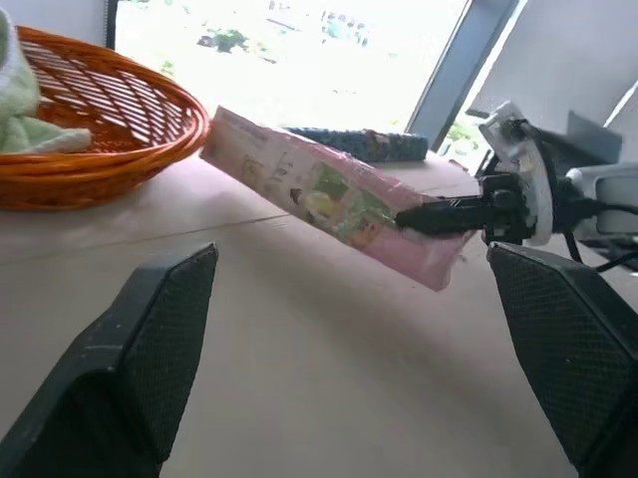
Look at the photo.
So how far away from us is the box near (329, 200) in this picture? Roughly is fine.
The depth is 14 inches.
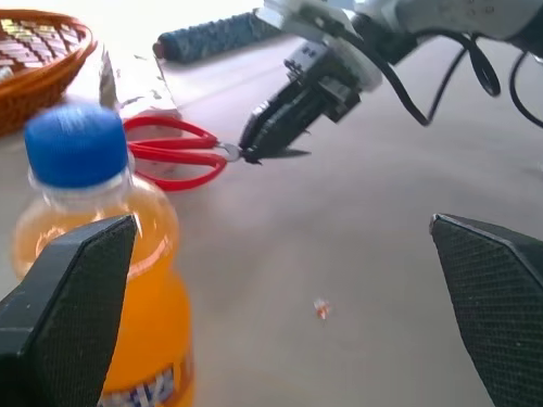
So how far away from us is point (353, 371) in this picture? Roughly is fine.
The depth is 9 inches.
